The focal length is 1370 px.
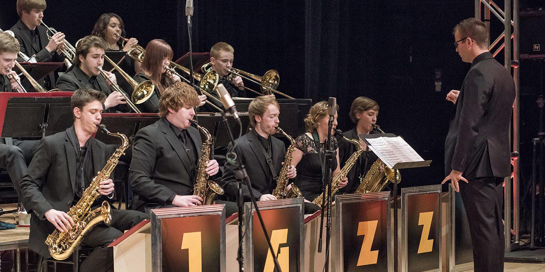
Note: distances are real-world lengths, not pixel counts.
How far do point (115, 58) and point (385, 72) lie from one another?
3.27 meters

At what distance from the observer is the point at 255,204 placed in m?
6.34

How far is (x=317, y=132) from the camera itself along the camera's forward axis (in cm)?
1087

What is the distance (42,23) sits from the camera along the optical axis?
1241 cm

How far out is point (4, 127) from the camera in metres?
8.89

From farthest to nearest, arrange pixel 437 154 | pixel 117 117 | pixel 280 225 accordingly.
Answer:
pixel 437 154 → pixel 117 117 → pixel 280 225

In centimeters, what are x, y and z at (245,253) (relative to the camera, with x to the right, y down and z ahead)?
(-15, 66, 772)

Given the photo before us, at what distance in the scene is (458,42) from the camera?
29.4ft

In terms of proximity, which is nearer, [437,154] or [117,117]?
[117,117]

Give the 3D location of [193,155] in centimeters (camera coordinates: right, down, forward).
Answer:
(-52, 13, 902)

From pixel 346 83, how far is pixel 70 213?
667cm

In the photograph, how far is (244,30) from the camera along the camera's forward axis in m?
15.3

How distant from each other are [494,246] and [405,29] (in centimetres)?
579

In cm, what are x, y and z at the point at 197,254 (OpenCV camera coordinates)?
(-40, 63, 730)

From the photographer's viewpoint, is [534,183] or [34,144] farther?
[534,183]

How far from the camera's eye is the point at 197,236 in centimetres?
731

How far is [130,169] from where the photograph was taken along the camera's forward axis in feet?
27.9

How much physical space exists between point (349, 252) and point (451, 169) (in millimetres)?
853

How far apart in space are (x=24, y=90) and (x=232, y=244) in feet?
9.33

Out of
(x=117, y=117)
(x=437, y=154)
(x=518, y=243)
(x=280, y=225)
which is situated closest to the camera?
(x=280, y=225)

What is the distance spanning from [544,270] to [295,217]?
122 inches

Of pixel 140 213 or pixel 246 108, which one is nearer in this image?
pixel 140 213

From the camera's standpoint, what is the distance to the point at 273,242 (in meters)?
7.92
